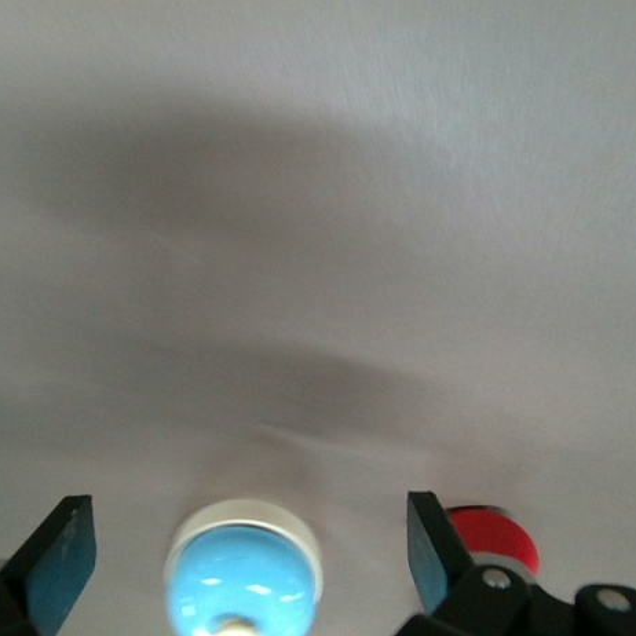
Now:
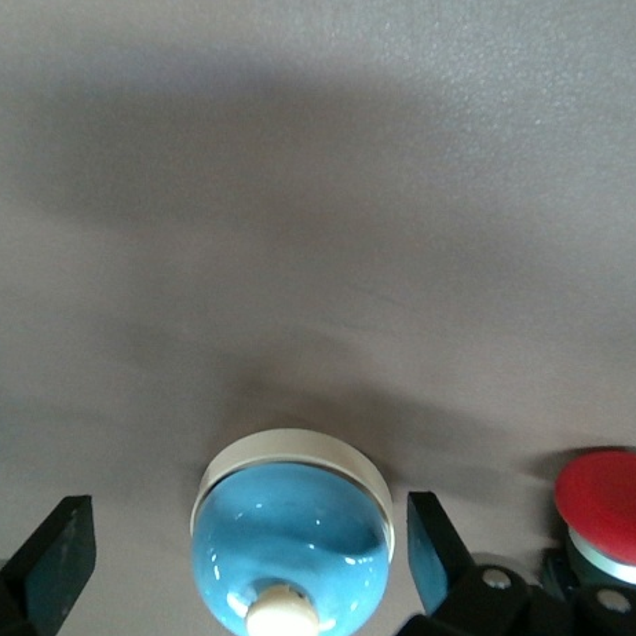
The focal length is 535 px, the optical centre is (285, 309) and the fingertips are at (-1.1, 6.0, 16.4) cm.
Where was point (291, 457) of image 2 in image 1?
[247, 522]
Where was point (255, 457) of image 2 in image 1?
[221, 521]
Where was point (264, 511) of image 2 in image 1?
[226, 563]
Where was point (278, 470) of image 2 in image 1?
[237, 532]
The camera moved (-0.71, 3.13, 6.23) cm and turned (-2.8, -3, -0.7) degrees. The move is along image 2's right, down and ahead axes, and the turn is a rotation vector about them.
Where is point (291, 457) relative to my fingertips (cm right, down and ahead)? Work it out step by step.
Same point in image 1: (247, 522)
Lens distortion: small
With the camera's turn undone = (247, 522) rotated by (2.8, 3, 0.7) degrees = (273, 491)
Shift in y = 491 − 457 = 34 px
Pixels from centre = 491 − 309 = 182 px
Depth = (focal length × move down − pixels from centre × move ahead) / shift = (535 × 3.13 − 182 × 6.23) / 34 = (1674.55 − 1133.86) / 34 = 540.69 / 34 = 15.9 cm
Right of the camera = (x − centre x) × depth / focal length = (291 − 285) × 15.9 / 535 = 0.2 cm
Down from the camera = (y − centre y) × depth / focal length = (457 − 309) × 15.9 / 535 = 4.4 cm
From the fingertips = (right, down, depth) − fingertips = (0.2, 4.4, 15.9) − (-1.1, 6.0, 16.4) = (1.3, -1.6, -0.5) cm
Between the fingers? maybe
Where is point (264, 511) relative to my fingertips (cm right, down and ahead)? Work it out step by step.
Same point in image 1: (226, 563)
Lens distortion: small, but the parallax is too slight for a reliable depth
Depth ≈ 13.8 cm
Right of the camera = (x − centre x) × depth / focal length = (264 − 285) × 13.8 / 535 = -0.5 cm
Down from the camera = (y − centre y) × depth / focal length = (511 − 309) × 13.8 / 535 = 5.2 cm
From the fingertips = (right, down, depth) − fingertips = (-0.5, 5.2, 13.8) − (-1.1, 6.0, 16.4) = (0.6, -0.8, -2.6) cm
Between the fingers? maybe
